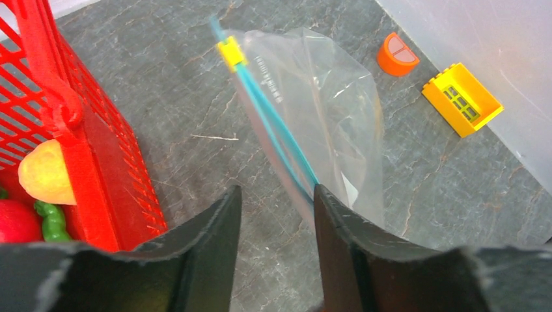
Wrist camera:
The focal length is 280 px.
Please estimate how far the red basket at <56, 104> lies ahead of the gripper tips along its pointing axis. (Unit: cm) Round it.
The approach depth from the fingertips to the red basket at <56, 104> is about 5 centimetres.
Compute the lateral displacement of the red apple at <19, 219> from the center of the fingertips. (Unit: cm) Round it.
The lateral shift required before the jaws line up with the red apple at <19, 219> is 29 centimetres left.
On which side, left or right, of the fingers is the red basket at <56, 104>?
In the photo, the red basket at <56, 104> is found to the left of the gripper.
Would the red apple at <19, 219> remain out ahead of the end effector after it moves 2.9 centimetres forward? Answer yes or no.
yes
